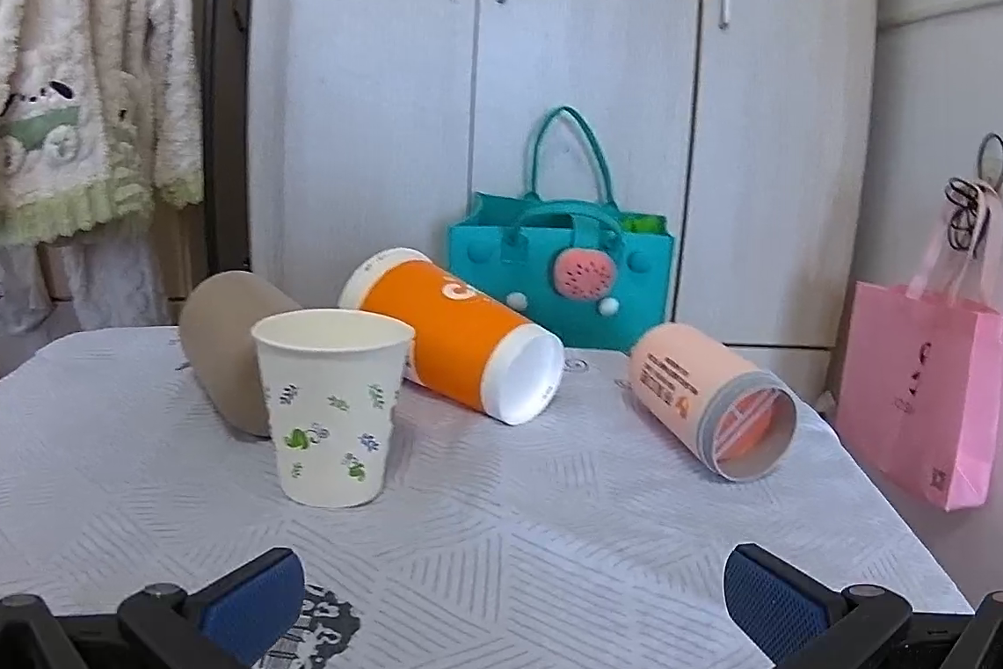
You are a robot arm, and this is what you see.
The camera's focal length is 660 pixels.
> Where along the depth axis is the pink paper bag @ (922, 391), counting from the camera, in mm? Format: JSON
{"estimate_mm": 787}
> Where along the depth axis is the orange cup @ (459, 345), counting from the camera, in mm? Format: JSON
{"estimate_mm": 379}
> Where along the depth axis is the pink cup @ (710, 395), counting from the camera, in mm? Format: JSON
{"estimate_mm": 335}
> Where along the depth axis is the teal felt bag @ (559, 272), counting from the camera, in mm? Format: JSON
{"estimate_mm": 809}
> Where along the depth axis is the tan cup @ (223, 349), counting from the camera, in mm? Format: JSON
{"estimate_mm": 329}
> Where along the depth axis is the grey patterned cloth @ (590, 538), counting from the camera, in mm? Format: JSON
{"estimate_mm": 294}
